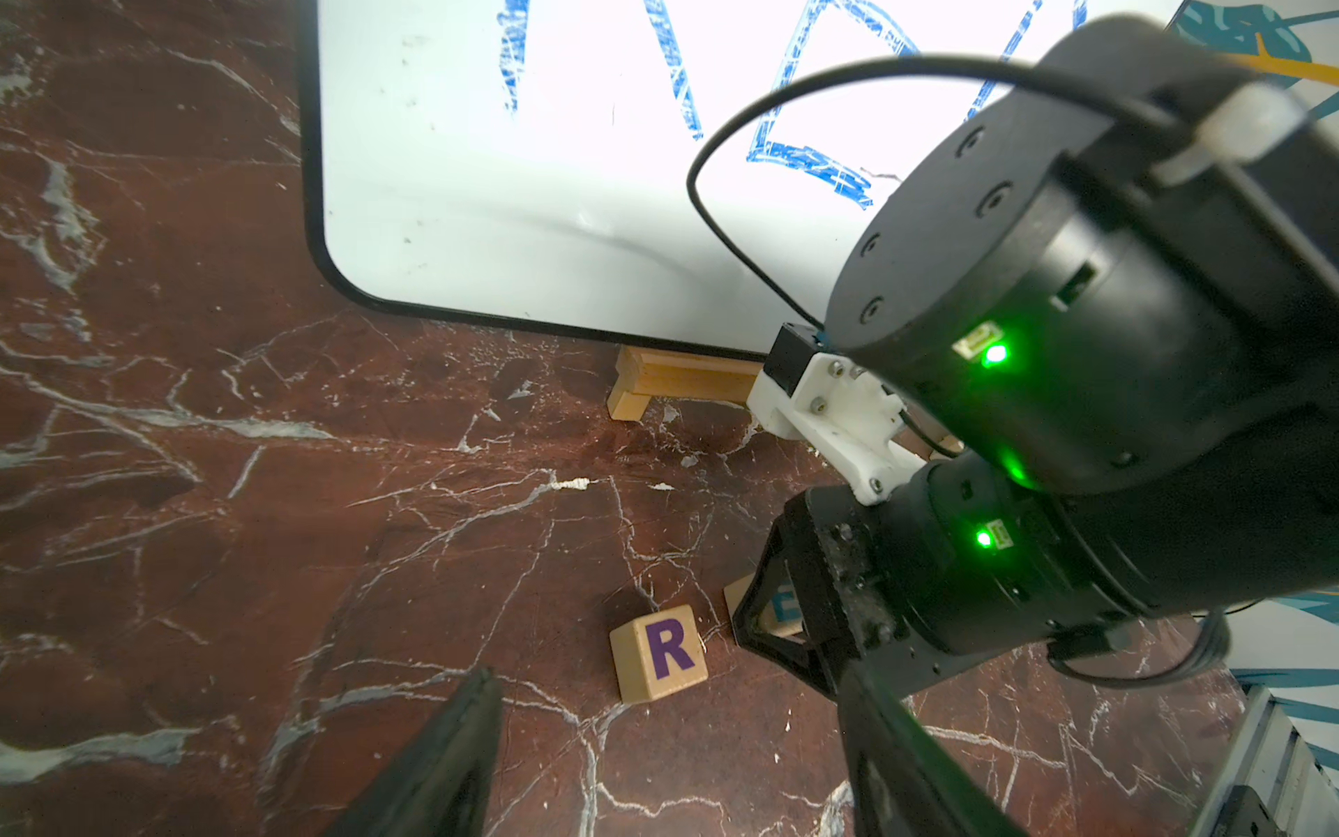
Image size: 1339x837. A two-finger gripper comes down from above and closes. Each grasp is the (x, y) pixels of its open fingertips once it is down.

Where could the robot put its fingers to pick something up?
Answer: [[627, 575], [667, 752]]

